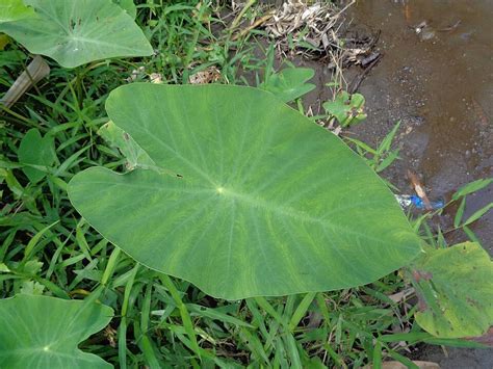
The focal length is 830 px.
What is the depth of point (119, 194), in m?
0.750
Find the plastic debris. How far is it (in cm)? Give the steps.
Pixel: (417, 202)
Edges: (395, 198), (444, 205)
Size in pixels = √((444 - 395)² + (205 - 198)²) = 49 px
Real size ≈ 6.0 cm
Distance from the camera = focal length × real size / size in pixels = 830 × 6.0 / 49 = 101.6 cm
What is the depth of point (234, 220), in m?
0.759
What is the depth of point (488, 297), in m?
0.813
